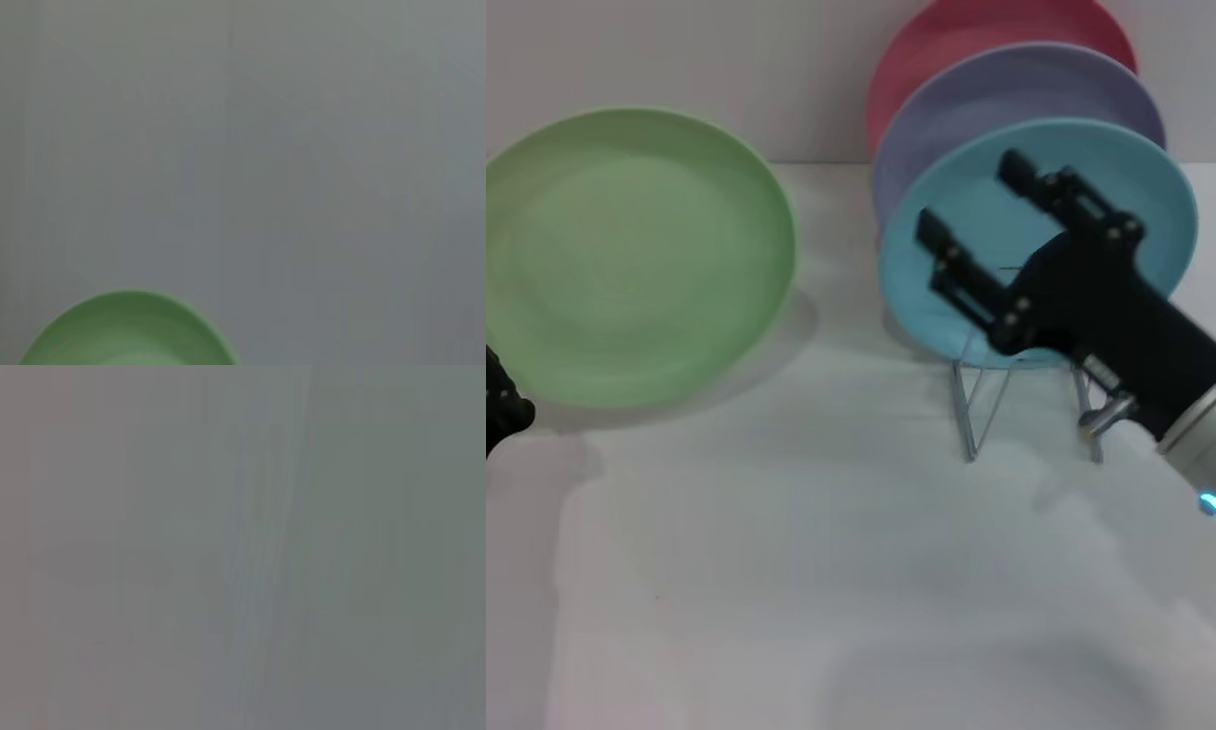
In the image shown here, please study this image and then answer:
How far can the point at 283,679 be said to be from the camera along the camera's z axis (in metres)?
0.461

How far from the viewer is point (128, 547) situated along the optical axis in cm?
46.8

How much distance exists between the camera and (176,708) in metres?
0.462

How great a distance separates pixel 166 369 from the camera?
0.471 meters

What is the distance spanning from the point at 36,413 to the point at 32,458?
0.076 feet

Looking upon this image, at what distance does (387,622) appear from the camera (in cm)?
46.1

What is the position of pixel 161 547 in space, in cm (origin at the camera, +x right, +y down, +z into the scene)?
(-4.1, 0.0, 46.8)

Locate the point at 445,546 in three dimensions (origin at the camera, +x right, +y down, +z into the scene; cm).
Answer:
(10.4, -0.1, 46.2)

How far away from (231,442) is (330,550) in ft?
0.247

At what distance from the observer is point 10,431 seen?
18.55 inches

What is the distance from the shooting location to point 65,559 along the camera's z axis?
1.536 feet

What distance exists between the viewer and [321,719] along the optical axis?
45.9 centimetres

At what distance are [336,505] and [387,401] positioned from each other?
0.060m

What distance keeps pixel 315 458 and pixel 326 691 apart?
0.387 ft

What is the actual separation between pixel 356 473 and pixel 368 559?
0.044 meters

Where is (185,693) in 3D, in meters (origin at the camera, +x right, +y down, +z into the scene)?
(-0.028, 0.072, 0.462)

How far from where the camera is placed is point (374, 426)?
466 millimetres

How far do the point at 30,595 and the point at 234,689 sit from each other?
11.2 cm
